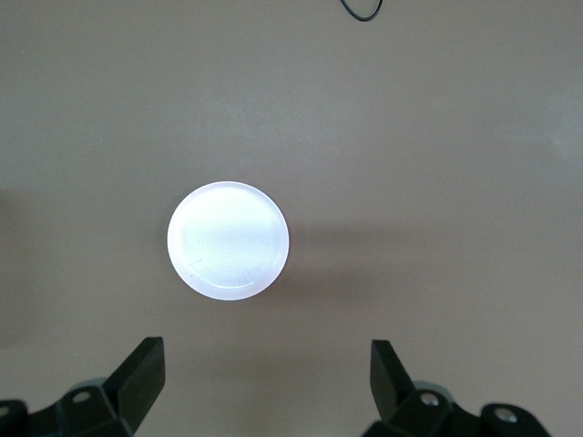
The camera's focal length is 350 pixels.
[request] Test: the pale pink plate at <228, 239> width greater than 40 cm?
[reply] no
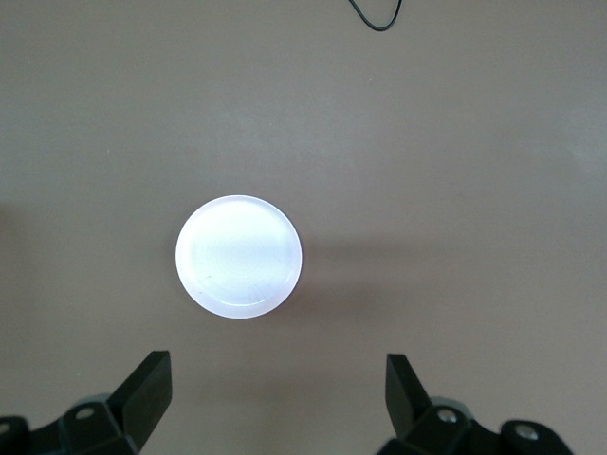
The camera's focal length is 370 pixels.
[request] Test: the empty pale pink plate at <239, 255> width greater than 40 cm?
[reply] no
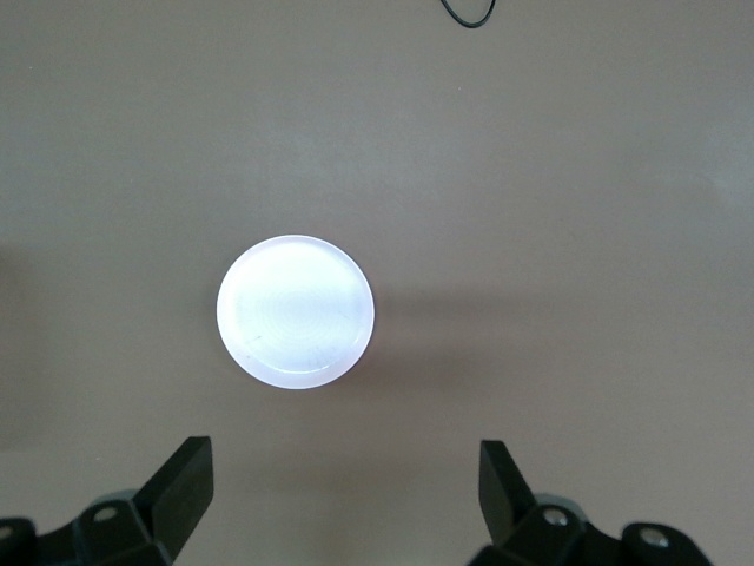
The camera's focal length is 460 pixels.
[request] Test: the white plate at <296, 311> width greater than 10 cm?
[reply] yes
